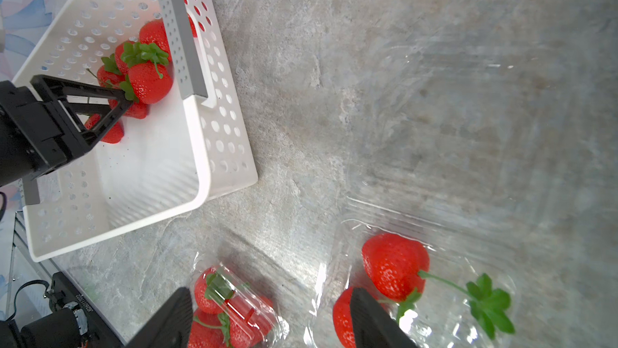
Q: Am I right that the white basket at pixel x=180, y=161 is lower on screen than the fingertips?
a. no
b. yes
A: a
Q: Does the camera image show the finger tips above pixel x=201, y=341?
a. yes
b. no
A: a
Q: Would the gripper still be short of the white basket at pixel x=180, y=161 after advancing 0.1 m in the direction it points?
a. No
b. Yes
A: b
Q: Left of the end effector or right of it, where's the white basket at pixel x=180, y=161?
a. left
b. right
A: a
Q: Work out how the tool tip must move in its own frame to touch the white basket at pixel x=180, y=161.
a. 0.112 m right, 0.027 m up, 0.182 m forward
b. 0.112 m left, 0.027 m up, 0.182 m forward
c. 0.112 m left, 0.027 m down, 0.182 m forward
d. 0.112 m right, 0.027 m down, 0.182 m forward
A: c
